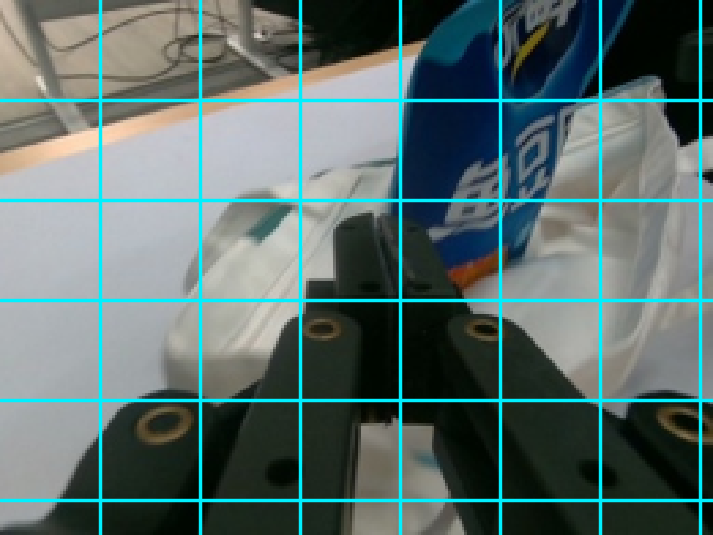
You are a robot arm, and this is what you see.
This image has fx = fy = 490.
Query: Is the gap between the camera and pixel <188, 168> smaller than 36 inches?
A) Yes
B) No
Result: A
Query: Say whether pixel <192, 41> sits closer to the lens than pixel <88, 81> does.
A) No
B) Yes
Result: A
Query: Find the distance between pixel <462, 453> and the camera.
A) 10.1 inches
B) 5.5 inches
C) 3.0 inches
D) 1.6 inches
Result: C
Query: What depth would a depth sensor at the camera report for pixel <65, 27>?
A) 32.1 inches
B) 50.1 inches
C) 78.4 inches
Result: C
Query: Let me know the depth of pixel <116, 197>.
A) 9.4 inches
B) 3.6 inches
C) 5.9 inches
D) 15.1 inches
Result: D
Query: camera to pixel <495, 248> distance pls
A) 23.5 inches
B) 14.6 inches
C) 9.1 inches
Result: C
